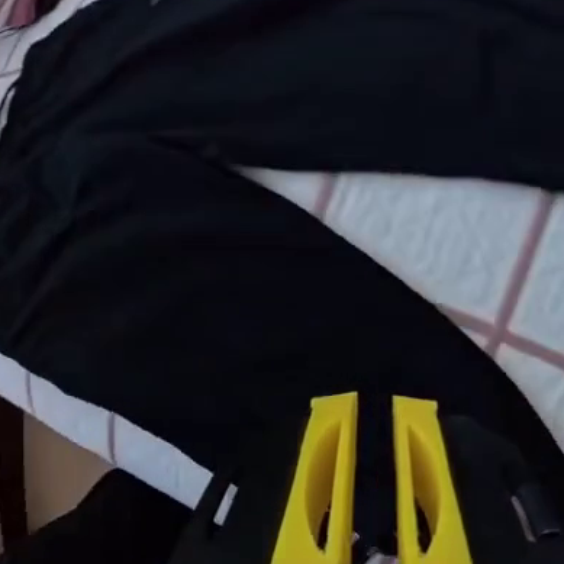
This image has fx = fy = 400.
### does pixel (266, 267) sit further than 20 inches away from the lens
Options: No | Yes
No

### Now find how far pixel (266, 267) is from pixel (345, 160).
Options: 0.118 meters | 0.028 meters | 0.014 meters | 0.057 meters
0.118 meters

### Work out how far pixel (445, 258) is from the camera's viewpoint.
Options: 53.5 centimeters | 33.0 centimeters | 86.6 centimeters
33.0 centimeters

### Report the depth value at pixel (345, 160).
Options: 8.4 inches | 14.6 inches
14.6 inches

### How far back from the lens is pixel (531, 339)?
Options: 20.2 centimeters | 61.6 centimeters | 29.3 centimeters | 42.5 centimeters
29.3 centimeters

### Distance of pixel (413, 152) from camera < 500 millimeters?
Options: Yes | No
Yes

